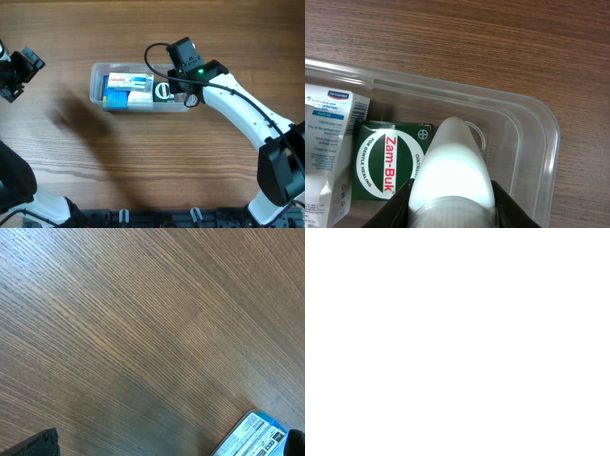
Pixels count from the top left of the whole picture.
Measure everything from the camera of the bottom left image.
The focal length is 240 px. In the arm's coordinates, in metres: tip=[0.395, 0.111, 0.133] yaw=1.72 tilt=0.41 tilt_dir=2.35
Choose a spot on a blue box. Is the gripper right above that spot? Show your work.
Blue box: pixel (248, 455)
Spot straight below the gripper: (122, 362)
Gap right in the image ≈ 0.132 m
Gap up in the image ≈ -0.110 m
Image right, in the arm's axes = (cos(yaw), sin(yaw)) = (cos(1.72), sin(1.72)) = (-0.149, 0.989)
Image up, in the arm's axes = (-sin(yaw), cos(yaw)) = (-0.989, -0.149)
Move = gap right × image right + gap up × image up = 0.132 × (-0.149, 0.989) + (-0.110) × (-0.989, -0.149) = (0.089, 0.147) m
New position = tip + move = (0.395, 0.111) + (0.089, 0.147) = (0.484, 0.258) m
Distance to move = √(0.089² + 0.147²) = 0.172 m
Lined up (within 0.02 m)? 0.172 ≥ 0.02, so no
